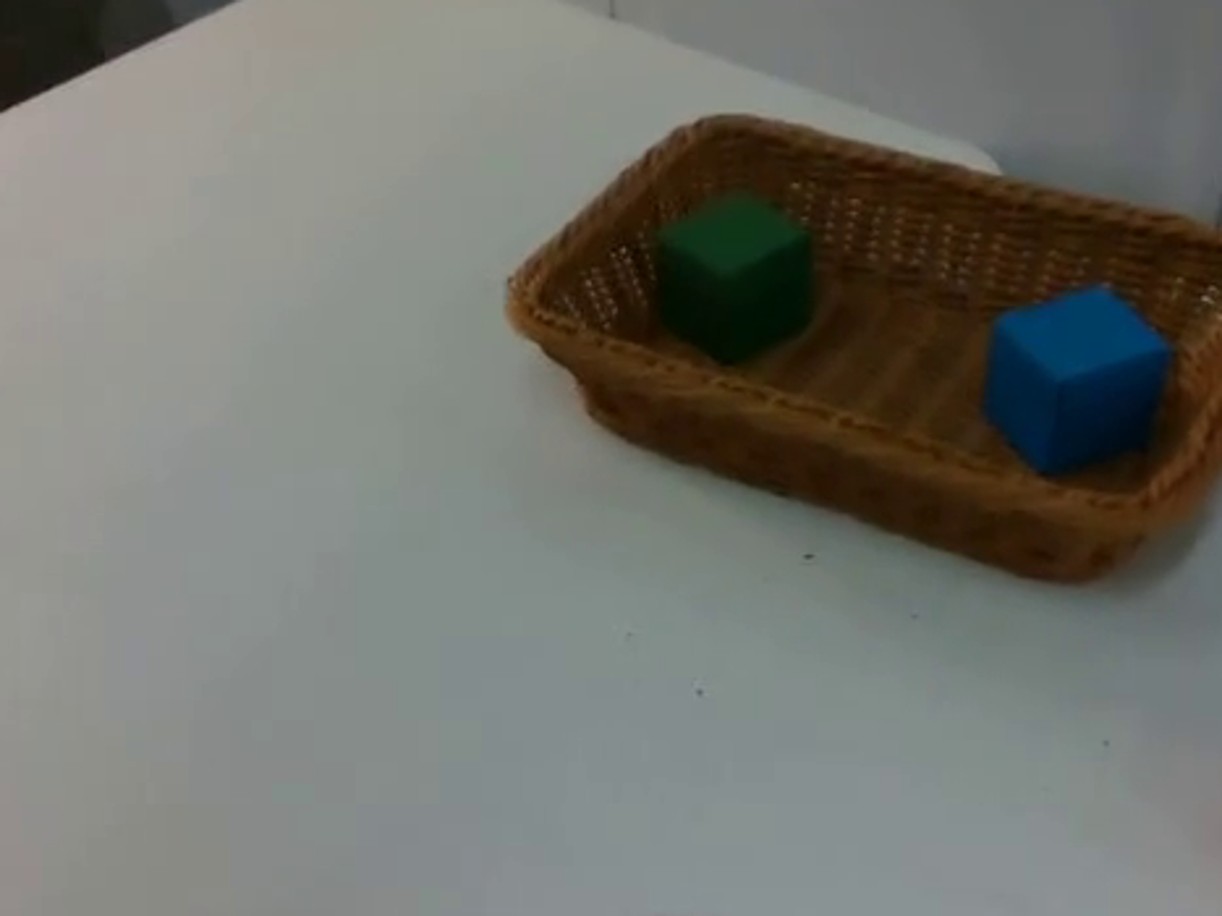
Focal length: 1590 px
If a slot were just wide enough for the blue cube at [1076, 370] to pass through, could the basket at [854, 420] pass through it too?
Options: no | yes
no
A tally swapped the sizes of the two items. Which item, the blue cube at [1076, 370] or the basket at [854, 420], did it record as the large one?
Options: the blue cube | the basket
the blue cube
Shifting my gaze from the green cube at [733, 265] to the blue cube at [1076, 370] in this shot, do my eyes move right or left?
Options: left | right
right
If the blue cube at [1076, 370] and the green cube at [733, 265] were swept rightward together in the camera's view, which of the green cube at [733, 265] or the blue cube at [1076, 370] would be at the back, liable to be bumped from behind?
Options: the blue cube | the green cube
the green cube
